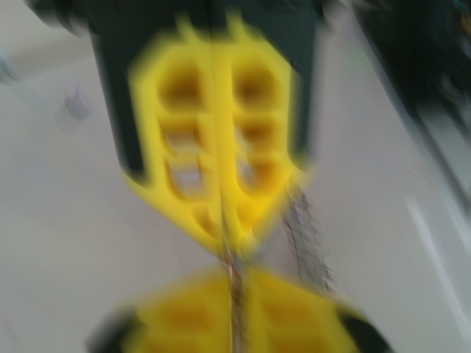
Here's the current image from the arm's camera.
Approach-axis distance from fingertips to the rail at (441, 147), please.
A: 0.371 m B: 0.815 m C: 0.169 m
C: 0.169 m
